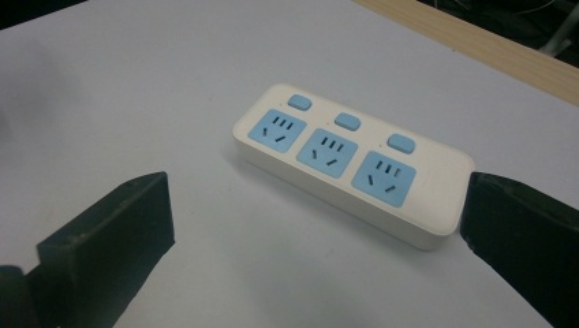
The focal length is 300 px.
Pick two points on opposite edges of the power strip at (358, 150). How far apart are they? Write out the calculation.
Physical size ≈ 7.4 cm
Opposite edges: (332, 203), (375, 117)
Size in pixels = √((375 − 332)² + (203 − 117)²) = 96 px
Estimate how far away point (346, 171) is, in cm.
19.9
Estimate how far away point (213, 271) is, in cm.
19.2
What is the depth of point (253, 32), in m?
0.351
